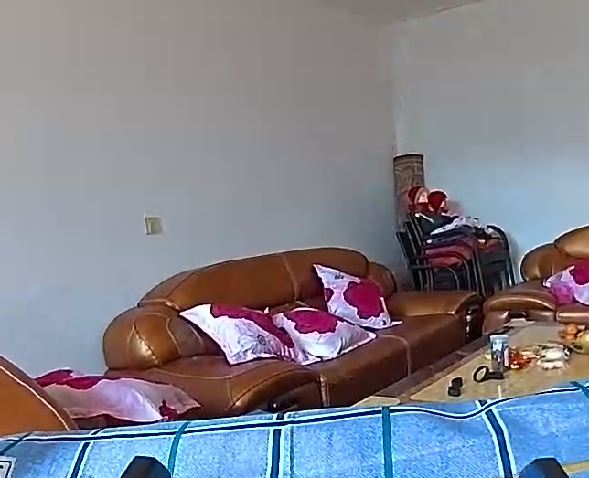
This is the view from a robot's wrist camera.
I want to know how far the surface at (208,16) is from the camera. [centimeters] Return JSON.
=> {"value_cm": 331}
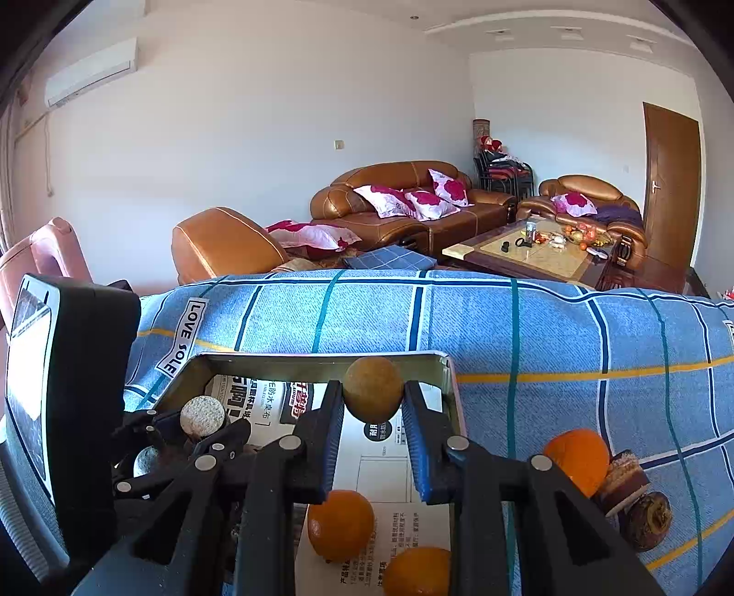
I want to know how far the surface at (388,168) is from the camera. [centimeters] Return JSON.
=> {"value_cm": 244}
